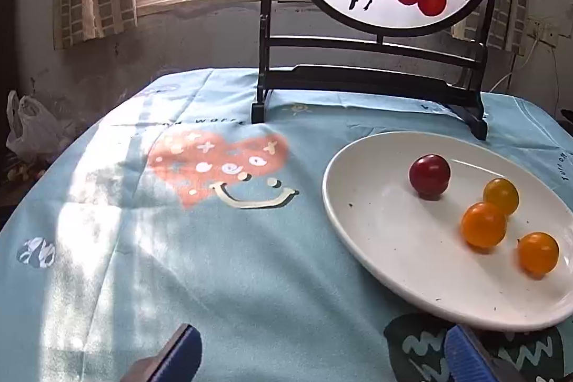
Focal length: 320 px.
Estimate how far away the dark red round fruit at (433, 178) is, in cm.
29.7
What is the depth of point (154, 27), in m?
0.839
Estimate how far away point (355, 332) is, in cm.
19.1
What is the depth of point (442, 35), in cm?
91.6
